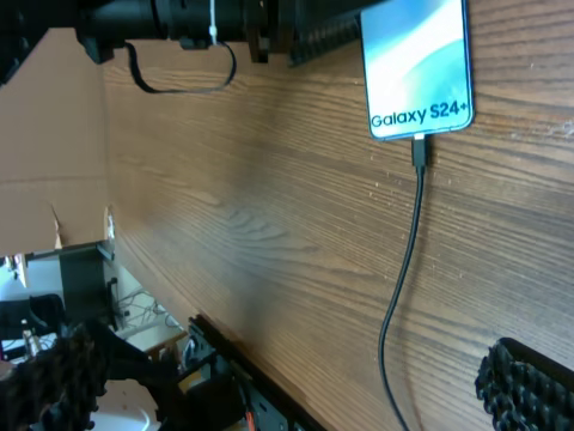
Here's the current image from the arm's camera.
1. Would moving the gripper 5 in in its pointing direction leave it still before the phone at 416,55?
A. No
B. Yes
B. Yes
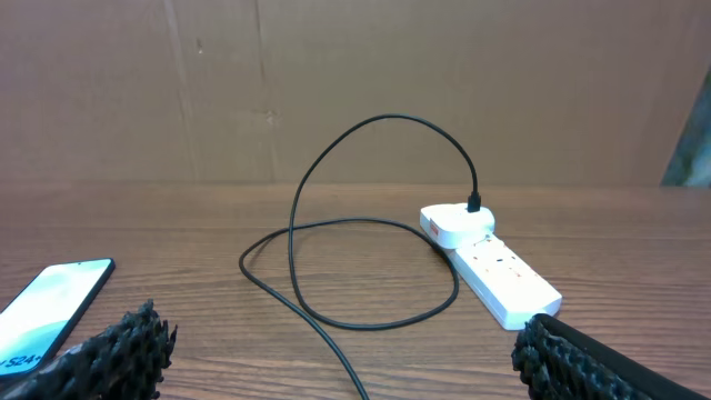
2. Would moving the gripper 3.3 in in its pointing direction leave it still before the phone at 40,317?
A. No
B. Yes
B. Yes
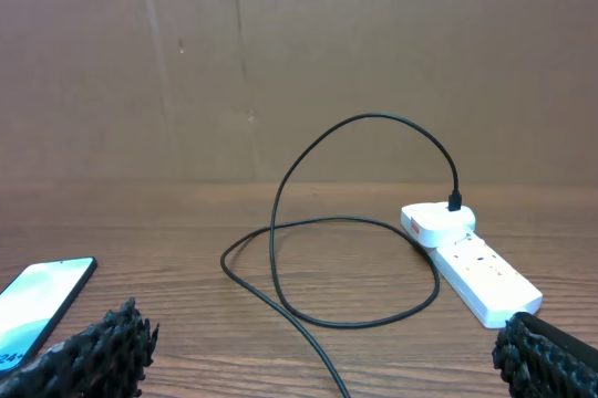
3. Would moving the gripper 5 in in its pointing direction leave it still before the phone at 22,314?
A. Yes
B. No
A. Yes
